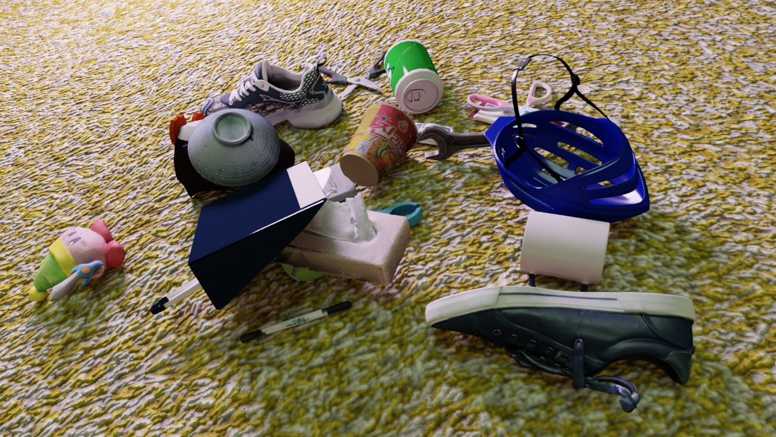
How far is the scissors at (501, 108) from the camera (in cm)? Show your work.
Opposite edges: (469, 106), (551, 89)
True size parallel to the image plane ~ 14.6 cm
Size in pixels = sqrt((551 - 469)**2 + (106 - 89)**2) = 84 px
Focal length ~ 560 px
Distance from the camera = focal length * true size / size in pixels = 560 * 14.6 / 84 = 97.3 cm
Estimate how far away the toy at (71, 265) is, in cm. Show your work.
Opposite edges: (29, 295), (120, 243)
True size parallel to the image plane ~ 15.5 cm
Size in pixels = sqrt((120 - 29)**2 + (295 - 243)**2) = 105 px
Distance from the camera = focal length * true size / size in pixels = 560 * 15.5 / 105 = 82.7 cm
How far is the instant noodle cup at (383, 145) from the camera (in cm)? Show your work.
Opposite edges: (405, 112), (344, 175)
True size parallel to the image plane ~ 13.8 cm
Size in pixels = sqrt((405 - 344)**2 + (175 - 112)**2) = 88 px
Distance from the camera = focal length * true size / size in pixels = 560 * 13.8 / 88 = 87.8 cm
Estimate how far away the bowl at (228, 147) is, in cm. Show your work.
Opposite edges: (187, 147), (280, 147)
True size parallel to the image plane ~ 13.7 cm
Size in pixels = 280 - 187 = 93 px
Distance from the camera = focal length * true size / size in pixels = 560 * 13.7 / 93 = 82.5 cm
